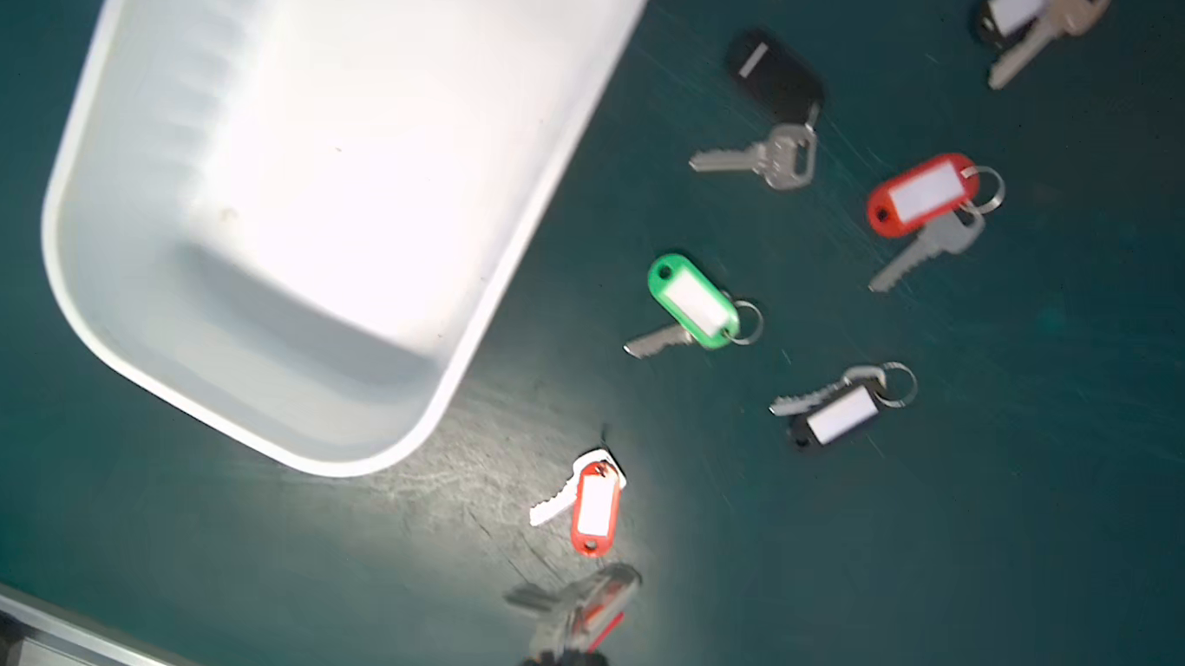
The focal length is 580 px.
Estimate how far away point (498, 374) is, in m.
0.287
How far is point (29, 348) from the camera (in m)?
0.295
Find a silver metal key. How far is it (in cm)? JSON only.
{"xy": [944, 238], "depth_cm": 26.5}
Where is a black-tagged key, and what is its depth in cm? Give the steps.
Pixel: (775, 79)
Opposite edges: (733, 41), (817, 115)
Size in the image = sqrt((817 - 733)^2 + (115 - 41)^2) = 112 px
Actual size: about 4.8 cm
Distance = focal length * actual size / size in the image = 580 * 4.8 / 112 = 24.9 cm
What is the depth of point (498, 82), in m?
0.257
